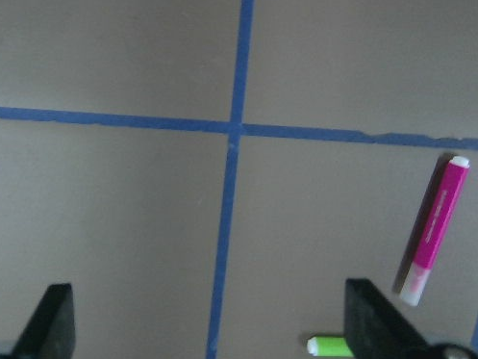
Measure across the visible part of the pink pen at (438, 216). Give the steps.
True size: about 13.7 cm
Endpoints: (407, 302), (461, 157)
Apparent size = sqrt((461 - 407)^2 + (302 - 157)^2) = 155 px
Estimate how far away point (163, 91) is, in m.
0.364
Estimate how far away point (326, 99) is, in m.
0.362
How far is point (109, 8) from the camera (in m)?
0.351
